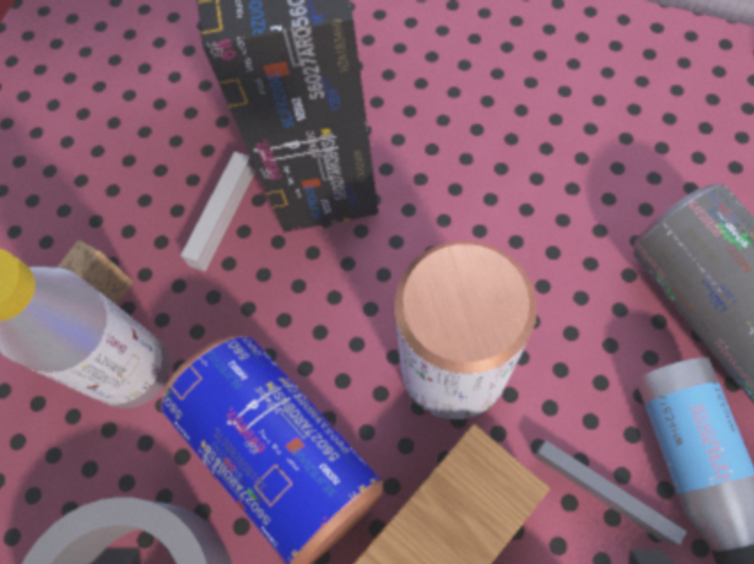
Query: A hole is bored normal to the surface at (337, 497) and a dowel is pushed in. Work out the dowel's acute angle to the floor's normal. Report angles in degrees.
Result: 18
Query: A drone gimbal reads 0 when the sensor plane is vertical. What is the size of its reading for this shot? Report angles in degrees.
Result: 68
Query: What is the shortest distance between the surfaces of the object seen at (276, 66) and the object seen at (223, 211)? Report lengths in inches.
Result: 0.5
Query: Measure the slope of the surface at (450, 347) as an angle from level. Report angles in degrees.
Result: 0
